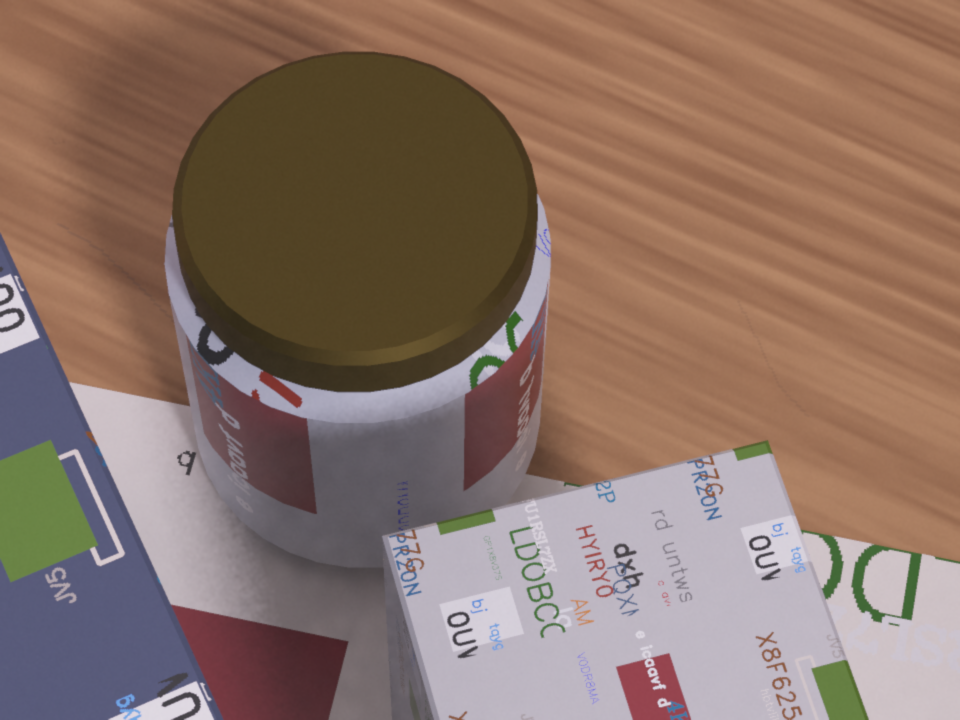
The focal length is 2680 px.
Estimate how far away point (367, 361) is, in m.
0.50
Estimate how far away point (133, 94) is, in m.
0.64
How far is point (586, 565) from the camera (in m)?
0.43
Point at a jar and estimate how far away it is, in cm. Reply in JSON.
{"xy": [359, 302], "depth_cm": 50.2}
